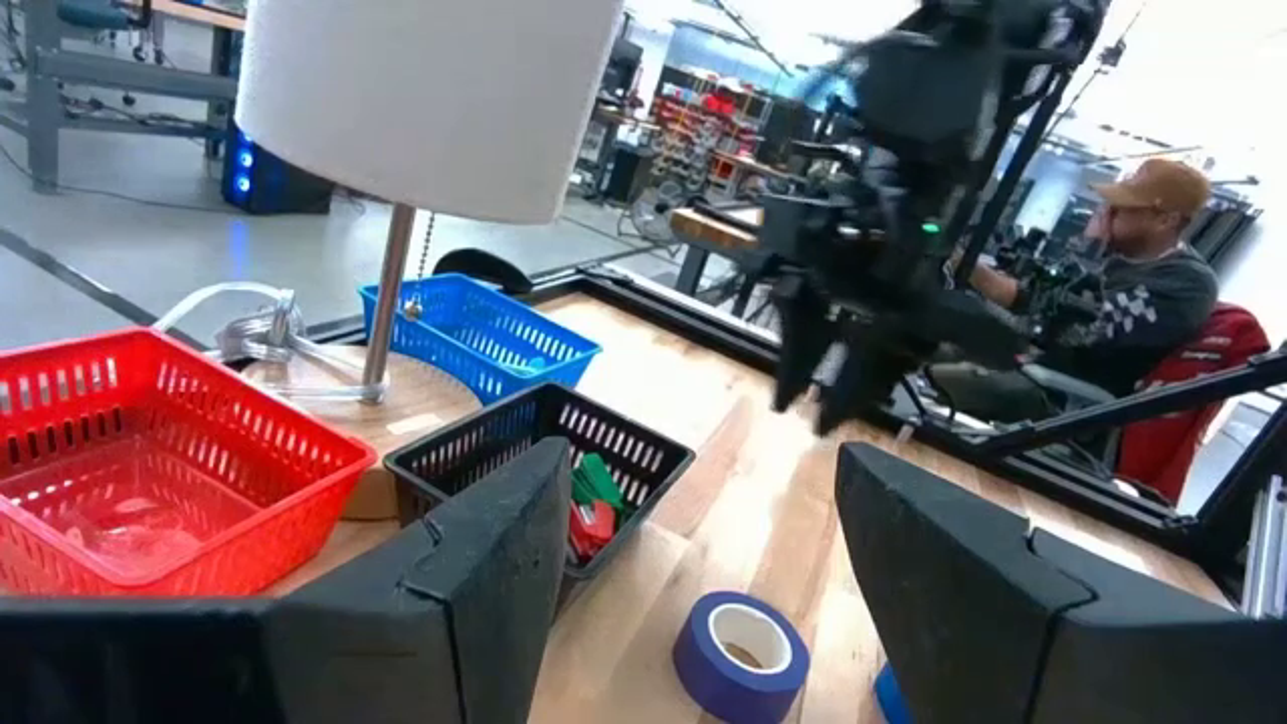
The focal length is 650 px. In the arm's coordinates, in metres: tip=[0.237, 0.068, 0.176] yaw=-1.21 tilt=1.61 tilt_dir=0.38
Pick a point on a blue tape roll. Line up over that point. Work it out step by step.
Blue tape roll: pixel (745, 690)
Where the gripper would land: below the image
Gap right in the image ≈ 0.091 m
Gap up in the image ≈ 0.141 m
Image right, in the arm's axes = (cos(yaw), sin(yaw)) = (cos(-1.21), sin(-1.21)) = (0.353, -0.936)
Image up, in the arm's axes = (-sin(yaw), cos(yaw)) = (0.936, 0.353)
Move = gap right × image right + gap up × image up = 0.091 × (0.353, -0.936) + 0.141 × (0.936, 0.353) = (0.164, -0.035) m
Goal = tip + move = (0.237, 0.068) + (0.164, -0.035) = (0.401, 0.033) m
Length of the move = √(0.164² + (-0.035)²) = 0.168 m
Lined up before the move (within 0.02 m)? 0.168 ≥ 0.02, so no
